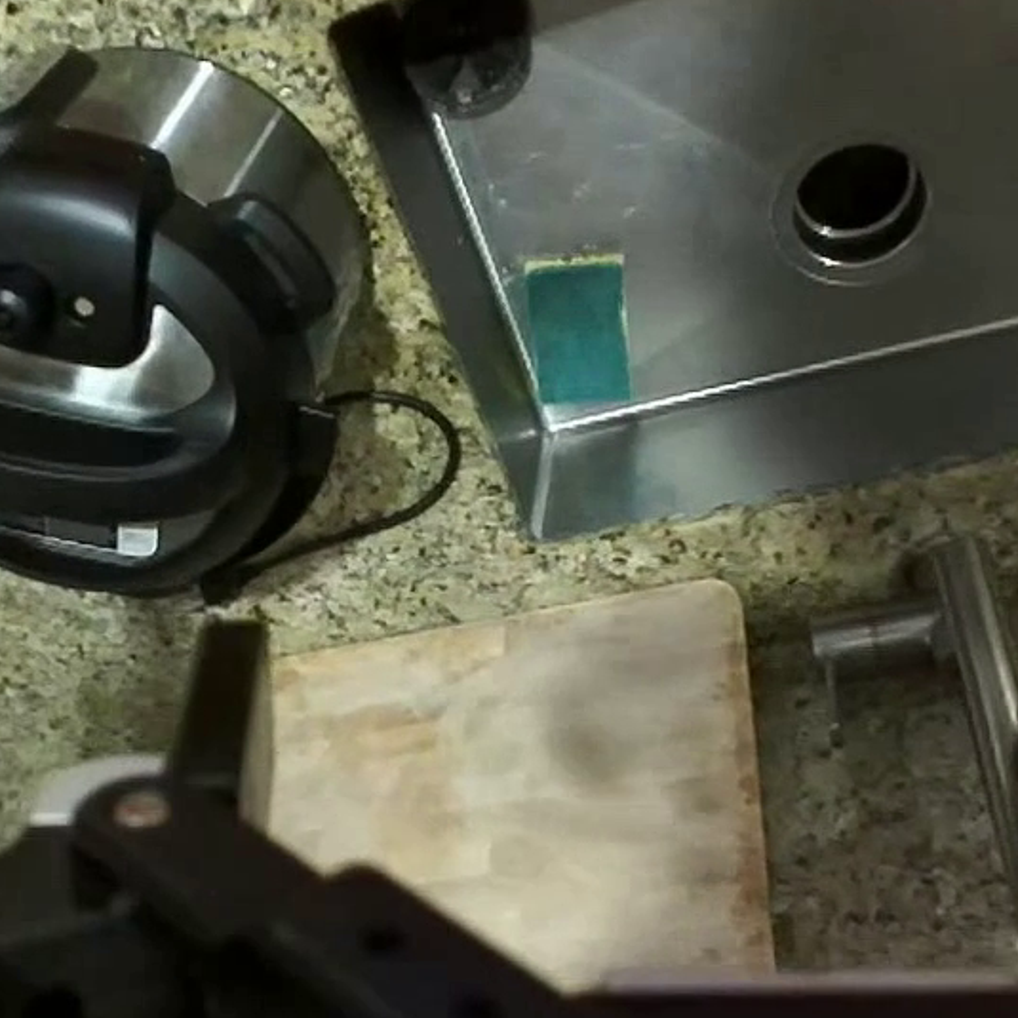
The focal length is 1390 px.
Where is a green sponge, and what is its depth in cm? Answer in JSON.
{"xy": [577, 335], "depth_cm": 103.6}
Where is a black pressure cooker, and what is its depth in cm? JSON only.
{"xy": [86, 322], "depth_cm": 62.0}
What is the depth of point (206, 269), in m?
0.622
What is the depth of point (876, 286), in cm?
98.4
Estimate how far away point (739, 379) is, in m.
1.044
